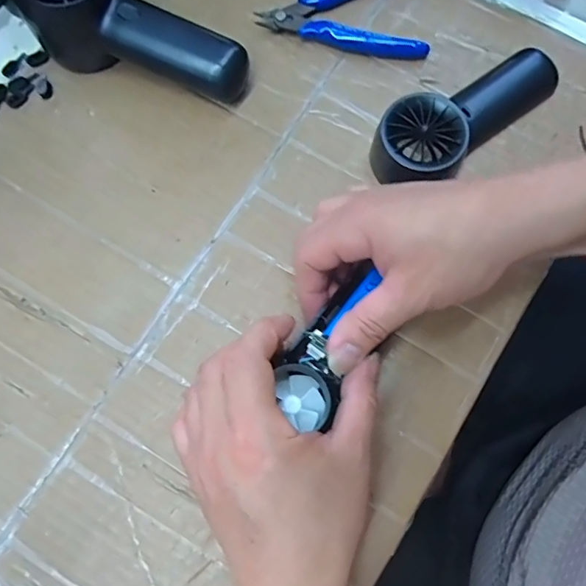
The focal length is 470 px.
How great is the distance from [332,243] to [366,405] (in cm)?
8.7

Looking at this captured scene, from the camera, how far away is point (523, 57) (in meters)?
0.336

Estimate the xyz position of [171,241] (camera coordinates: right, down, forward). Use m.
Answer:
(-0.080, -0.034, 0.316)

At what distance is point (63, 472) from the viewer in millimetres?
275

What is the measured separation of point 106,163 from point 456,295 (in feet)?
0.821

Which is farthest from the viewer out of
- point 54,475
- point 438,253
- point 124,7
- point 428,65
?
point 428,65

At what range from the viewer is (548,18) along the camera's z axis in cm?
36.3

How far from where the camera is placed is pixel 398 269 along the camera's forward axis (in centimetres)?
23.3

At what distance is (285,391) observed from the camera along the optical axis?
247mm

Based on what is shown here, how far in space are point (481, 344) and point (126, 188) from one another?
0.258 meters

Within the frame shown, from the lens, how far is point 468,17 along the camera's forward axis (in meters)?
0.363

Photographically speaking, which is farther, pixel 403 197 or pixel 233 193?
pixel 233 193

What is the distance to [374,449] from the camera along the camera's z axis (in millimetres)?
277

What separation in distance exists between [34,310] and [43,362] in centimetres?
3.4

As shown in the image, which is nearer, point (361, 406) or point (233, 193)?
point (361, 406)

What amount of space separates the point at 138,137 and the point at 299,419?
0.229 m

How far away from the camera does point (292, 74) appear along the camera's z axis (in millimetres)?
351

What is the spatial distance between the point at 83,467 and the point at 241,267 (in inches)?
6.12

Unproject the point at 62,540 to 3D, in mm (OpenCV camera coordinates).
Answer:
(-132, 143, 264)

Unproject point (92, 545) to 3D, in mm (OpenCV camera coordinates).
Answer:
(-115, 145, 262)

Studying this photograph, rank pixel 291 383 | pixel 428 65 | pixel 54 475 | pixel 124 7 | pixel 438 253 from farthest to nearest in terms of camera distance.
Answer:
pixel 428 65 → pixel 124 7 → pixel 54 475 → pixel 291 383 → pixel 438 253

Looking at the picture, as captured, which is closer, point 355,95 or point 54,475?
point 54,475

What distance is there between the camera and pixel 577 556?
0.250 m
